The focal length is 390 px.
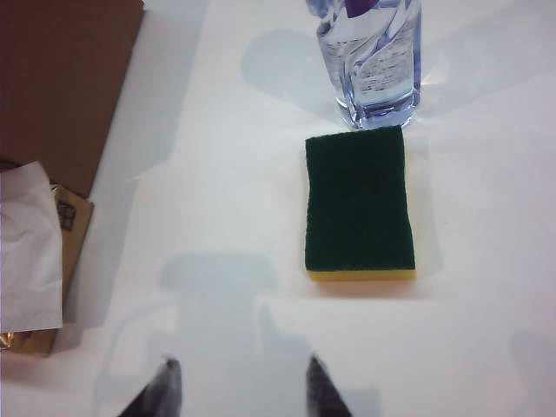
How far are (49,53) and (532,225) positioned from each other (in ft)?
1.278

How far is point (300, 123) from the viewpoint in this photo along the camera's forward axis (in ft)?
1.096

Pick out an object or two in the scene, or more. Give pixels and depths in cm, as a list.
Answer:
- bottle [373, 61]: 24.1 cm
- sponge [358, 202]: 26.6 cm

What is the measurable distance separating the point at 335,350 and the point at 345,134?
14.9cm

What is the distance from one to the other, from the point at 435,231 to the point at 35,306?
0.295 metres

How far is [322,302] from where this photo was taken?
0.908 feet

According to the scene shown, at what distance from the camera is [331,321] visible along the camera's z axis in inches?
10.65

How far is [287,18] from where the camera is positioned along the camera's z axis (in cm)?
37.9

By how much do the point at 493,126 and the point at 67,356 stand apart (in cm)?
37.3

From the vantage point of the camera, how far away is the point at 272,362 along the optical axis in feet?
0.894

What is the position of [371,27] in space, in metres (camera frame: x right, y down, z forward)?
(0.048, -0.097, 0.214)

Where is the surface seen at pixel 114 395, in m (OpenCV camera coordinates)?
(-0.127, 0.142, 0.298)

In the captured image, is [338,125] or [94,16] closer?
[338,125]

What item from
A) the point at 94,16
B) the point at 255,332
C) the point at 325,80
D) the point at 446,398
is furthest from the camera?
the point at 94,16

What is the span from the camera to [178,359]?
11.57 inches

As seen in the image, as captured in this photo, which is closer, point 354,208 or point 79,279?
point 354,208

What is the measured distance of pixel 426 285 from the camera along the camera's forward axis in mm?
260

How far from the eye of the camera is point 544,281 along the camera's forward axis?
0.792 ft
